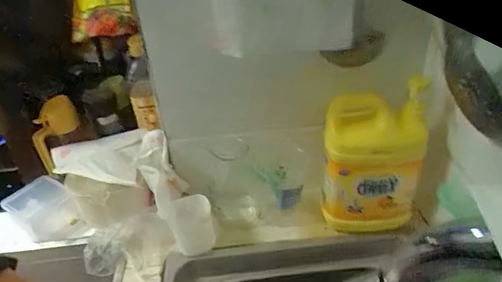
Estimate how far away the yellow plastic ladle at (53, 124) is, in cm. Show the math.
Edge pixels: (69, 98), (40, 160)
True size: about 12.6 cm
Size in the image = sqrt((69 - 40)^2 + (160 - 98)^2) = 68 px
Focal length: about 390 px
Depth = focal length * true size / size in the image = 390 * 12.6 / 68 = 72.3 cm
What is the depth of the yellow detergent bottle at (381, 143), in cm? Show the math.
Edge pixels: (377, 95), (372, 232)
True size: about 21.1 cm
Size in the image = sqrt((377 - 372)^2 + (232 - 95)^2) = 137 px
Depth = focal length * true size / size in the image = 390 * 21.1 / 137 = 60.1 cm
